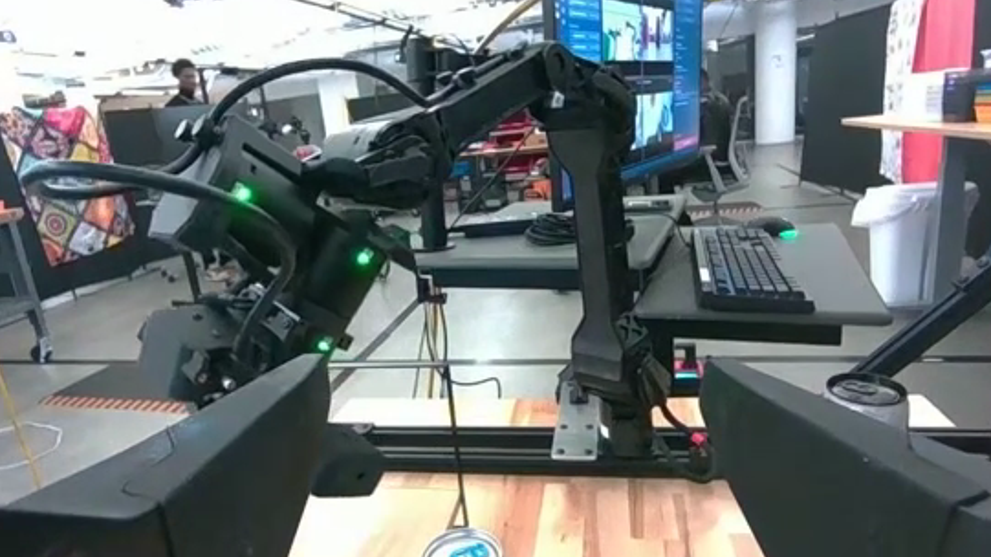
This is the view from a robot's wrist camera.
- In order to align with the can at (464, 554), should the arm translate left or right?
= left
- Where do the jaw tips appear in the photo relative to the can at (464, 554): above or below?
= above
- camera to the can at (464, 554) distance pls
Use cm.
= 37.2
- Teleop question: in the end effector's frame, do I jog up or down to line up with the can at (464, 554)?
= down
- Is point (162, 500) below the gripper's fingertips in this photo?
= yes
